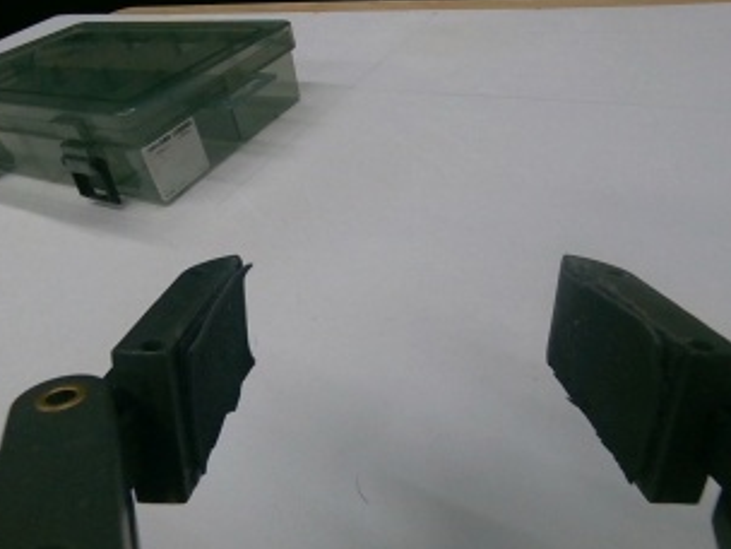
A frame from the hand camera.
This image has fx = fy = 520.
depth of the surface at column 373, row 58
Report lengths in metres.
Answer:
0.368 metres from the camera.
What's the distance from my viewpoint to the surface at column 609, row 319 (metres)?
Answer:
About 0.083 metres from the camera.
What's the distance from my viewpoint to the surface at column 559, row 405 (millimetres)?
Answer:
145 millimetres from the camera.
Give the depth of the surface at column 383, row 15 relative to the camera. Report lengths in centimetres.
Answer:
About 44.1 centimetres.
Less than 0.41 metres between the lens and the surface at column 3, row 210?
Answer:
Yes
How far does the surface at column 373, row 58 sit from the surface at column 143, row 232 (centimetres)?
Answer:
Best guess: 21.2 centimetres.
